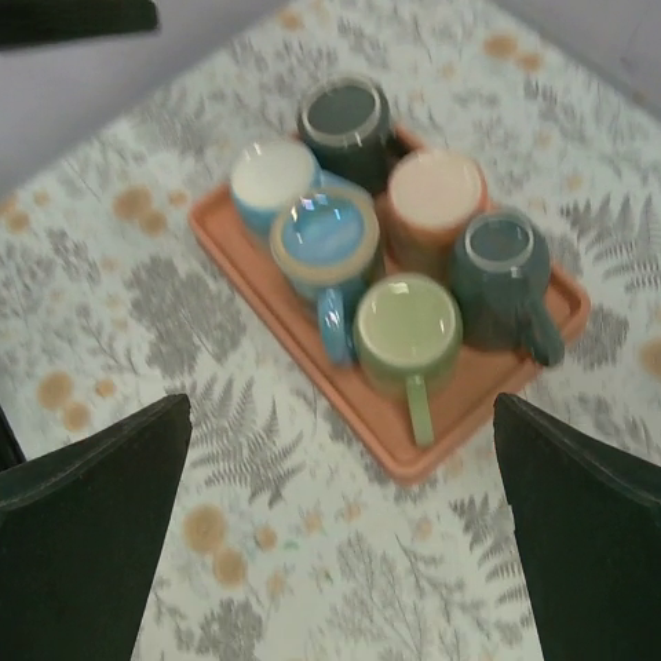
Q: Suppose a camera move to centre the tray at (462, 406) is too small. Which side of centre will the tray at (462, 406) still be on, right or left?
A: Right.
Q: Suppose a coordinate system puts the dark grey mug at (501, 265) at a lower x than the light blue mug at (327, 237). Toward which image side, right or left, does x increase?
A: Left.
